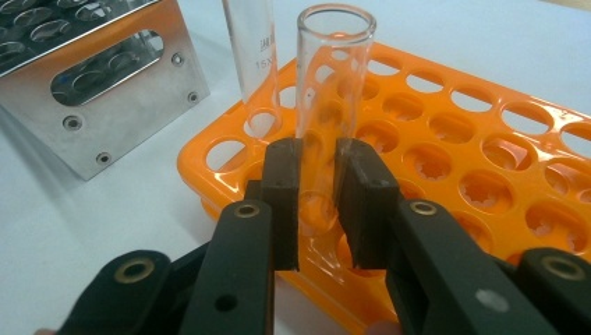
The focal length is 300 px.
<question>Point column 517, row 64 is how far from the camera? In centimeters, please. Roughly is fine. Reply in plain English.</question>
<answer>The estimated depth of point column 517, row 64 from the camera is 22 cm.</answer>
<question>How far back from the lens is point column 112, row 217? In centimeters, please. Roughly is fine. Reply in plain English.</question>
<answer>Point column 112, row 217 appears at a camera distance of 17 cm.</answer>
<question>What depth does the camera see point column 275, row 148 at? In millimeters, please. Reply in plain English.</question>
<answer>Along the camera's viewing axis, point column 275, row 148 is 95 mm out.</answer>
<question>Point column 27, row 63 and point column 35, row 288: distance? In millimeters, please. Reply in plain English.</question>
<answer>Point column 27, row 63 and point column 35, row 288 are 107 mm apart.</answer>
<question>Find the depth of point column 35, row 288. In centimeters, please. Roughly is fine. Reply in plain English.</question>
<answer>The z-distance from the camera to point column 35, row 288 is 15 cm.</answer>
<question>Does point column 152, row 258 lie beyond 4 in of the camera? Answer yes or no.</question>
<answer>no</answer>
